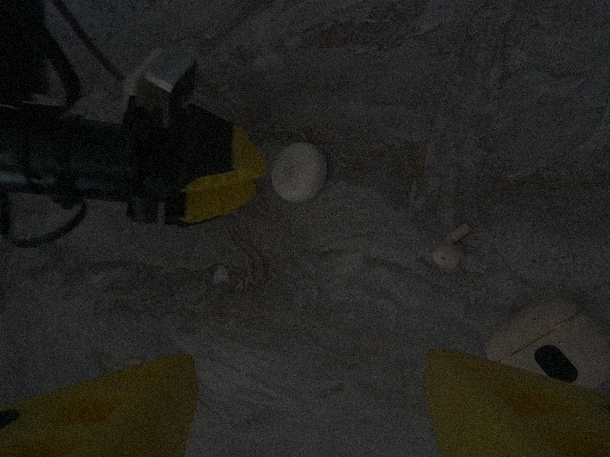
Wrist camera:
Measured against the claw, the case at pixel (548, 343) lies right.
